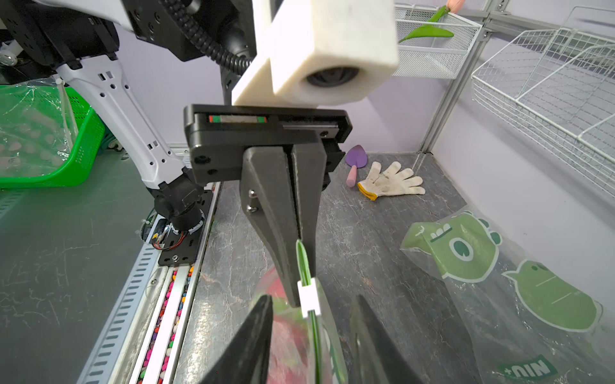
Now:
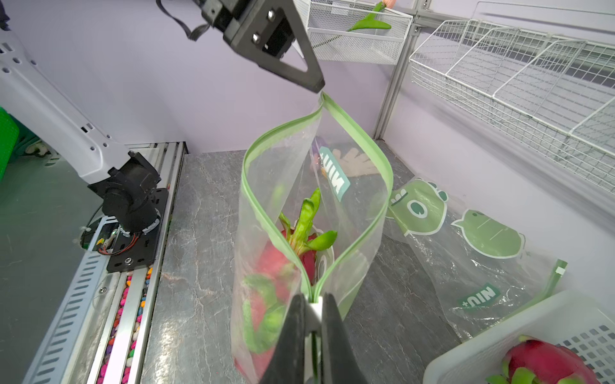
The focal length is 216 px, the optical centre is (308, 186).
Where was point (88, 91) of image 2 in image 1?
[155, 97]
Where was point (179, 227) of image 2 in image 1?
[219, 230]
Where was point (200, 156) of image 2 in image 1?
hidden
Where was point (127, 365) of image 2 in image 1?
[166, 354]
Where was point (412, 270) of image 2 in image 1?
[447, 314]
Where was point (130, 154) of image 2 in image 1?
[183, 169]
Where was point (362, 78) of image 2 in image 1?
[413, 87]
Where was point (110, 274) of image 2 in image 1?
[160, 267]
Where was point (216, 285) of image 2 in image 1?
[245, 294]
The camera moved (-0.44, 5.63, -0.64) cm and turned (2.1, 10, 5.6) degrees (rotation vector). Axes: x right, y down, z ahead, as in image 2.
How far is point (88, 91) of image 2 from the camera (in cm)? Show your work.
Match in image 1: (155, 97)
Lens distortion: small
Corrected for the turn = (155, 97) rotated by (-2.1, -10, -5.6) degrees = (83, 112)
Shift in y = 112 - 91 = 21 px
Pixels from centre = 112 - 186 = -74 px
Depth = (focal length * move down - pixels from centre * move ahead) / shift = (216 * 5.63 - (-74) * (-0.64)) / 21 = (1216.08 - 47.36) / 21 = 1168.72 / 21 = 55.7 cm
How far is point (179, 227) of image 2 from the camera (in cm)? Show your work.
Match in image 1: (219, 230)
Lens distortion: small
Corrected for the turn = (219, 230) rotated by (-2.1, -10, -5.6) degrees = (176, 254)
Shift in y = 254 - 227 = 27 px
Pixels from centre = 254 - 186 = 68 px
Depth = (focal length * move down - pixels from centre * move ahead) / shift = (216 * 5.63 - 68 * (-0.64)) / 27 = (1216.08 - (-43.52)) / 27 = 1259.6 / 27 = 46.7 cm
